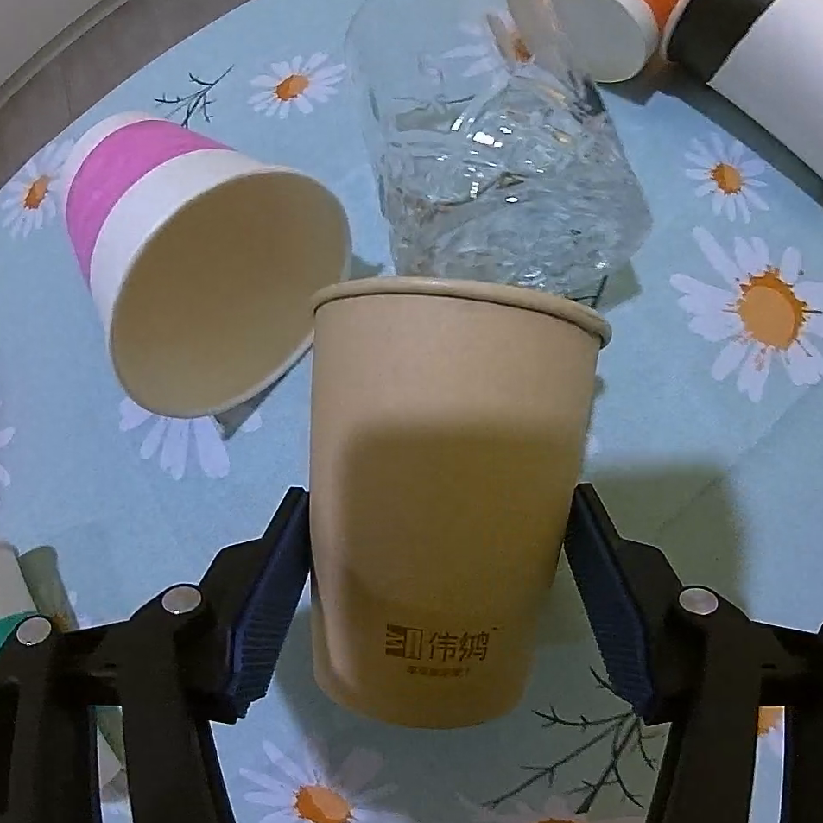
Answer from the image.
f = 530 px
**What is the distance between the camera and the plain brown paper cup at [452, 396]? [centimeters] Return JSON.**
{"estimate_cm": 9.1}

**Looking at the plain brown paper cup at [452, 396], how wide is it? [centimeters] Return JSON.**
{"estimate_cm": 5.2}

